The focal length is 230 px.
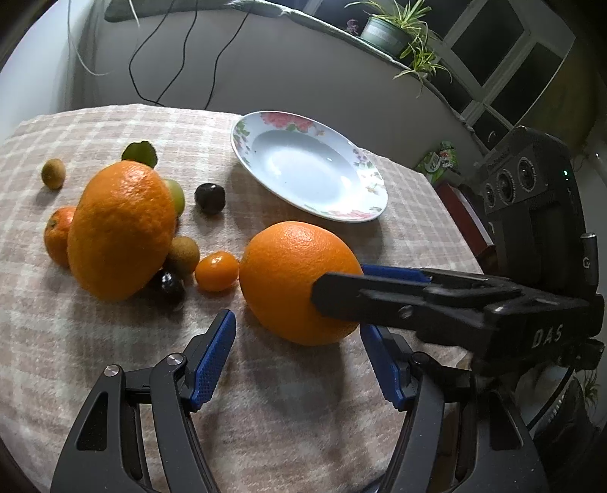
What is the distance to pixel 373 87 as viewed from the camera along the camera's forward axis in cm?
51.8

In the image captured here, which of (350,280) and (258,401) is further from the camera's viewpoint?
(258,401)

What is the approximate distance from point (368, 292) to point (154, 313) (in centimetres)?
11.7

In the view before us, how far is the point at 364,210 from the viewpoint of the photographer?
0.214 metres

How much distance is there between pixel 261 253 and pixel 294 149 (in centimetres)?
19.8

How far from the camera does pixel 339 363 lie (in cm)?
14.6

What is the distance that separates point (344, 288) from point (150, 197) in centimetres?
9.3

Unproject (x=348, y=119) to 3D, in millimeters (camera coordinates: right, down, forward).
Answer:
(146, -398, 610)

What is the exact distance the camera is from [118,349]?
93mm

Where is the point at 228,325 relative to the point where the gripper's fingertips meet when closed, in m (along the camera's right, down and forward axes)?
(-0.034, 0.001, -0.023)

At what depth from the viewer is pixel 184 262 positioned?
0.404ft

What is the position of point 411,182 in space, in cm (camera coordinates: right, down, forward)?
(21.4, -13.4, 39.4)

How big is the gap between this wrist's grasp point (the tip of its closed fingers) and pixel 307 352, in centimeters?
3.3

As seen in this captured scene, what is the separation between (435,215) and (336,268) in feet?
1.153

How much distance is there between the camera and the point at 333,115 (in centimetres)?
58.8

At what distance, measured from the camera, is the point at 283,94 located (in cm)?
50.4

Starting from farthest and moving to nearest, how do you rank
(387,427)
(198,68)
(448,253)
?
(198,68) > (448,253) > (387,427)

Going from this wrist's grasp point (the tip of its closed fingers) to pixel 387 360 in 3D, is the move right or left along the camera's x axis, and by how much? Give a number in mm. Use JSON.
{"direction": "right", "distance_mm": 33}

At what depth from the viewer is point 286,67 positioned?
1.429 feet

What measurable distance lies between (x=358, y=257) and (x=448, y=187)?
31.30 inches

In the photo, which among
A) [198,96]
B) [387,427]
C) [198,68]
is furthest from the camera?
[198,96]

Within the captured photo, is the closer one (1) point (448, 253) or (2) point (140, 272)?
(2) point (140, 272)

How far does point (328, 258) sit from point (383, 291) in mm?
32

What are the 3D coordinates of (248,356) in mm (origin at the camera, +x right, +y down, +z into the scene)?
(-30, 61, 126)

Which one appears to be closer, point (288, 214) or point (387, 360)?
point (387, 360)

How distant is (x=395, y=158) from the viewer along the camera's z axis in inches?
31.04

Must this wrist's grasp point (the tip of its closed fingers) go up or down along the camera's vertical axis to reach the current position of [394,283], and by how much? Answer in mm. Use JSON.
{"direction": "up", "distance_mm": 23}
